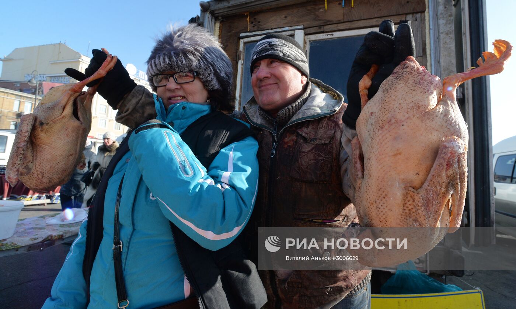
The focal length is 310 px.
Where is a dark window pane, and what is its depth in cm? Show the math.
Pixel: (246, 74)
Edge pixels: (241, 108), (250, 42)
Size in the image = √((250 − 241)² + (108 − 42)²) = 67 px
Real size ≈ 43.8 cm
Depth = focal length × real size / size in the image = 310 × 43.8 / 67 = 202.7 cm
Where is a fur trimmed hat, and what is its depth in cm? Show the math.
Pixel: (192, 56)
Edge pixels: (155, 45), (232, 69)
Size in the image = √((232 − 155)² + (69 − 45)²) = 81 px
Real size ≈ 23.1 cm
Depth = focal length × real size / size in the image = 310 × 23.1 / 81 = 88.4 cm
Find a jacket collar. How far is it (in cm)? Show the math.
Pixel: (308, 110)
Edge pixels: (247, 117), (342, 97)
Size in the image = √((342 − 247)² + (117 − 97)²) = 97 px
Real size ≈ 29.2 cm
Depth = focal length × real size / size in the image = 310 × 29.2 / 97 = 93.3 cm
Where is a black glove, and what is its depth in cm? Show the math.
Pixel: (379, 55)
Edge pixels: (342, 120), (402, 24)
Size in the image = √((402 − 342)² + (120 − 24)²) = 113 px
Real size ≈ 23.8 cm
Depth = focal length × real size / size in the image = 310 × 23.8 / 113 = 65.3 cm
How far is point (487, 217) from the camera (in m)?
1.376
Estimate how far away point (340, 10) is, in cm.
180.7
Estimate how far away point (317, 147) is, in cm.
86.9
